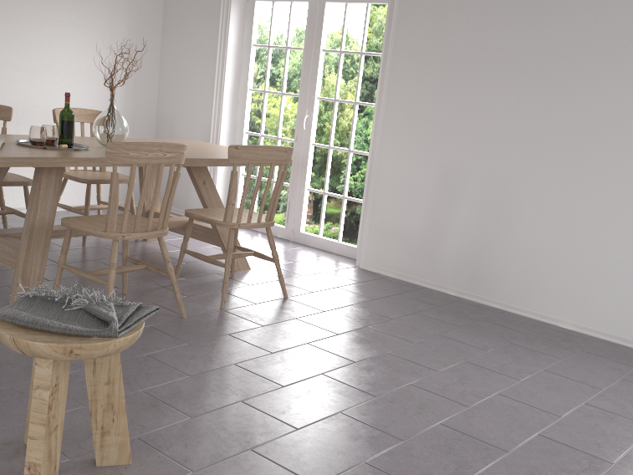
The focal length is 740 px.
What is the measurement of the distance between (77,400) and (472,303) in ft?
9.18

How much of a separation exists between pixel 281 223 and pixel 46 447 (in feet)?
13.8

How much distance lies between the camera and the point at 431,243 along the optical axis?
5.05 metres

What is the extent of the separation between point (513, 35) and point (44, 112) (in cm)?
365

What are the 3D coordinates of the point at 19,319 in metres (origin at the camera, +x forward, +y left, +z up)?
(2.12, 0.85, -0.24)

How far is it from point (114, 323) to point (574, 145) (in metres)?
3.17

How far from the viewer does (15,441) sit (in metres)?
2.39

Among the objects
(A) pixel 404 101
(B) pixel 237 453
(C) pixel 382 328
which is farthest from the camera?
(A) pixel 404 101

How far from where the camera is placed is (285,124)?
6.09 meters

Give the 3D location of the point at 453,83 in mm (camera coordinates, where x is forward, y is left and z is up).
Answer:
(4851, -887, 997)

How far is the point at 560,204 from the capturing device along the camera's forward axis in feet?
14.6

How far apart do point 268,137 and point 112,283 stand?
2950 millimetres

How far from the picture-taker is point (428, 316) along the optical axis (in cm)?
439

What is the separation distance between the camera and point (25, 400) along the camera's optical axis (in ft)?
8.83

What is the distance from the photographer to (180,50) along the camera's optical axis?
6525mm

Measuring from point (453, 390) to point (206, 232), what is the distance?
231 cm

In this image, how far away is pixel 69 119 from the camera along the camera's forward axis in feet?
13.8

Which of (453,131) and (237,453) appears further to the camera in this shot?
(453,131)

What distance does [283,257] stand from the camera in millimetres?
5465

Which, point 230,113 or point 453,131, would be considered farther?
point 230,113

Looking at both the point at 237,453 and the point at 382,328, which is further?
the point at 382,328

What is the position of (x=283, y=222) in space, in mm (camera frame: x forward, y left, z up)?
(6188, 272, 120)

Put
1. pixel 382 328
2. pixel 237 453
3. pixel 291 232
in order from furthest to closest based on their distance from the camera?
1. pixel 291 232
2. pixel 382 328
3. pixel 237 453
